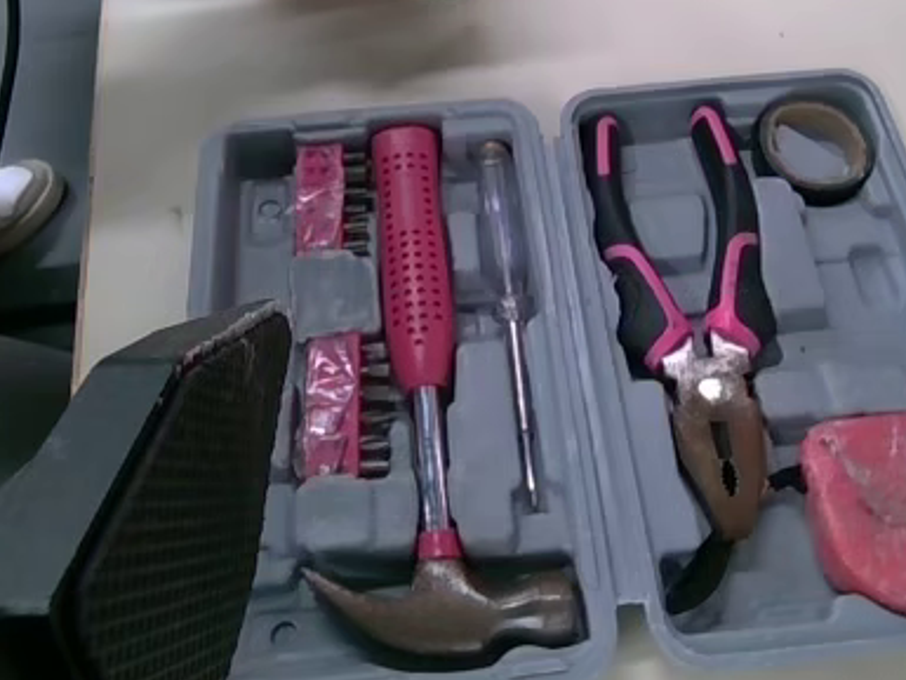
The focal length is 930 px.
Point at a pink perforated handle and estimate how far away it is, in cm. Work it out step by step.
Position in the image: (405, 151)
Edge pixels: (378, 262), (446, 256)
Span in the image = sqrt((446 - 378)^2 + (262 - 256)^2) = 68 px
Actual span: about 2.3 cm
Distance from the camera = focal length * actual span / span in the image = 930 * 2.3 / 68 = 31.5 cm
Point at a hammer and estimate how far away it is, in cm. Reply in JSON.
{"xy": [457, 615], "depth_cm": 24.7}
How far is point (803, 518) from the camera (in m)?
0.270
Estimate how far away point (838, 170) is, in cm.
33.6
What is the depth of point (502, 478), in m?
0.270
